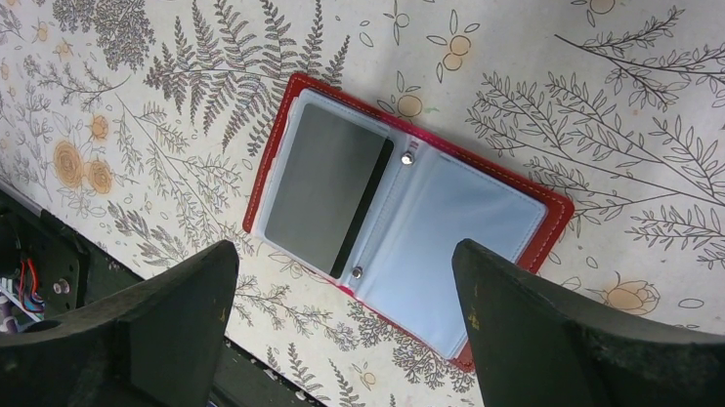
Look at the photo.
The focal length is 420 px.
**Question:** How far off is the card holder @ (416, 196) from whoever took this picture?
(A) 483 mm (B) 320 mm (C) 212 mm (D) 729 mm
**Answer:** (C)

**Question:** For the next grasp on the card holder @ (416, 196), shift left or shift right?
(A) left (B) right
**Answer:** (B)

**Question:** how far sideways is the red cover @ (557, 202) from the tool tip
(A) left: 94 mm (B) right: 94 mm
**Answer:** (B)

**Question:** In gripper-forward terms, how far away is the red cover from the tips?
(A) 74 mm (B) 52 mm (C) 36 mm (D) 106 mm
**Answer:** (C)

